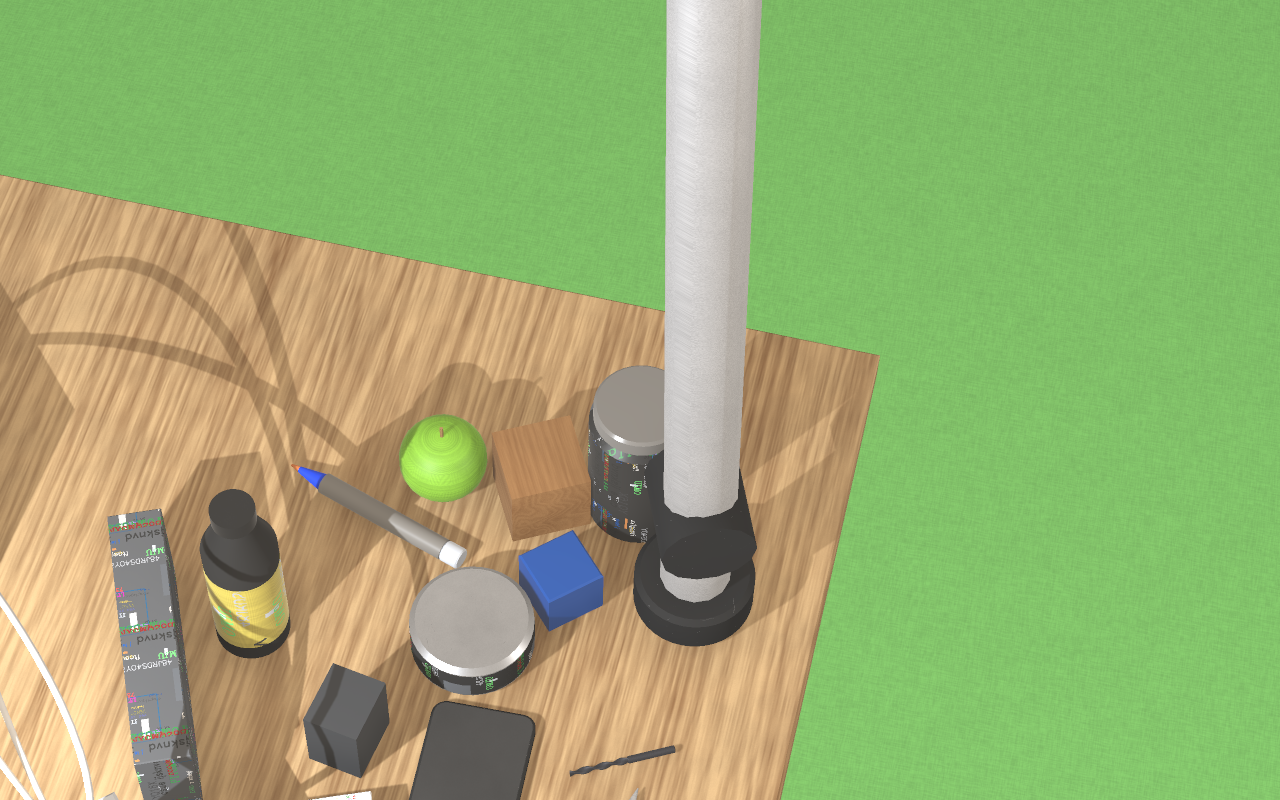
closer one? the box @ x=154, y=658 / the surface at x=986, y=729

box @ x=154, y=658

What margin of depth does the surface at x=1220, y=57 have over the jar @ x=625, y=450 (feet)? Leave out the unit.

4.3

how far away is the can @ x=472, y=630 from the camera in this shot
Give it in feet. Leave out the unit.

6.2

